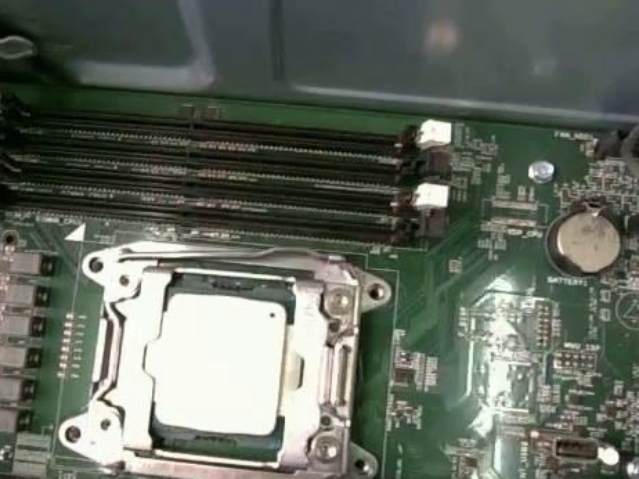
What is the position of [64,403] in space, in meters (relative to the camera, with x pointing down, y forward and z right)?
(0.054, 0.170, -0.084)

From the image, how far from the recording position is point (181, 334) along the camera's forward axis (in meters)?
0.169

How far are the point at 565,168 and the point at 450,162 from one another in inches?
1.85

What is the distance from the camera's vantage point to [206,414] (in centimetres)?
16.5

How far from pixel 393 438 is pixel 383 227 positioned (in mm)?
68

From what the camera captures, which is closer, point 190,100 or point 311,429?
point 311,429

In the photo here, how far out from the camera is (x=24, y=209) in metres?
0.180

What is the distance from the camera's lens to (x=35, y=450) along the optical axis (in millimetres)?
166

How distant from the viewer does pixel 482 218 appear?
19.0cm

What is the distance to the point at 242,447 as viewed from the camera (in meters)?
0.168

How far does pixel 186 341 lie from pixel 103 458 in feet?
0.154

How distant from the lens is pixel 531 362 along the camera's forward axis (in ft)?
0.594

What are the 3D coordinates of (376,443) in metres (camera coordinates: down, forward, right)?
(0.065, 0.173, 0.018)

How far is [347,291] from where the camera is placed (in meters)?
0.177

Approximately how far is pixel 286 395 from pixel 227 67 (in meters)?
0.105

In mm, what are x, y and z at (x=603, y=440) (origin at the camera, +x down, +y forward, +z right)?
(64, 177, 91)

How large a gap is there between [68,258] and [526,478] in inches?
6.54

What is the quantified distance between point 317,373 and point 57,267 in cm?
9.4

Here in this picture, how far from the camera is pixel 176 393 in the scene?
0.166 metres

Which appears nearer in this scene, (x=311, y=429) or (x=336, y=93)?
(x=311, y=429)

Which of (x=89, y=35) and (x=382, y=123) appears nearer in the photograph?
(x=89, y=35)
